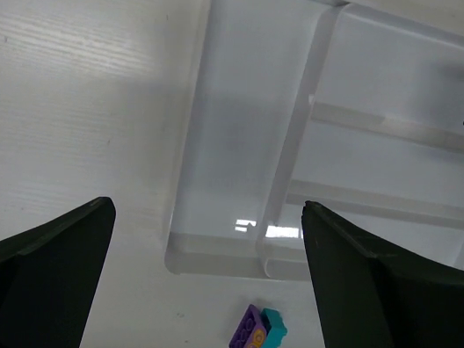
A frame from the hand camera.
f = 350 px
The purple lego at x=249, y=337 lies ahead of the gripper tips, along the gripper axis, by 0.6 in.
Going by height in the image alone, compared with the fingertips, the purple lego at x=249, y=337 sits lower.
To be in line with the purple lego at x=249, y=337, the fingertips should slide 1.6 in right.
